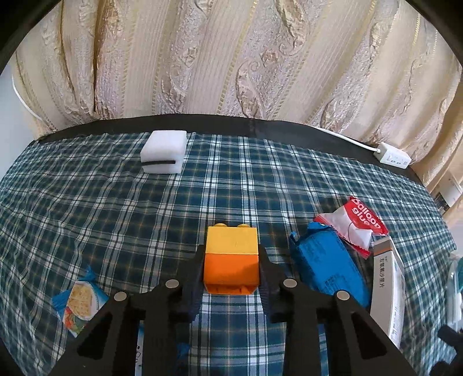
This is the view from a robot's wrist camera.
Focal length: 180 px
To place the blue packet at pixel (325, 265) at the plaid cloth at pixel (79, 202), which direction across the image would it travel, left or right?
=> left
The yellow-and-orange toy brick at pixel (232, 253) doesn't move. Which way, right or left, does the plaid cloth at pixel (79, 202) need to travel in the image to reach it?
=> right
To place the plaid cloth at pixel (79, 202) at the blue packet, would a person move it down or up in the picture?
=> down
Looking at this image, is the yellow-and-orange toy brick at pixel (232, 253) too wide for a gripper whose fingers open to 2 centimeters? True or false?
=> true
